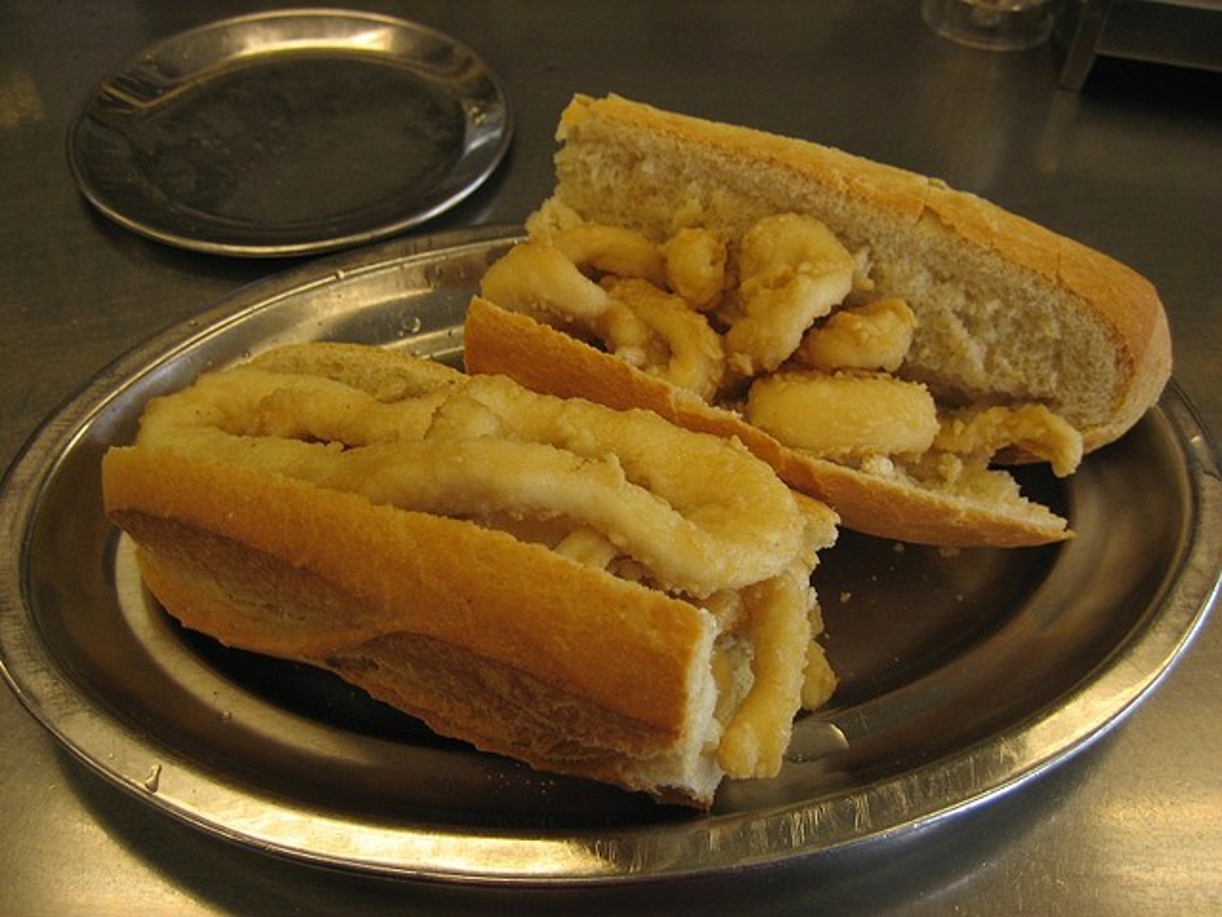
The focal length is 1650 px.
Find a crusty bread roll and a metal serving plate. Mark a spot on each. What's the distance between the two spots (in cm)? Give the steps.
Crusty bread roll: pixel (487, 562), depth ≈ 26.3 cm
Metal serving plate: pixel (291, 132), depth ≈ 48.9 cm
Offset in the image plane ≈ 13.6 cm
Depth offset = 48.9 - 26.3 = 22.6 cm
Distance = √(offset in the image plane² + depth offset²) = √(13.6² + 22.6²) = 26.4 cm
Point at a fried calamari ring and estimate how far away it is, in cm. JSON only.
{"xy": [501, 465], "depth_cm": 26.6}
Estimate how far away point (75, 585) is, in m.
0.316
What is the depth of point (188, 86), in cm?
50.3
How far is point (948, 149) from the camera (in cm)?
51.3
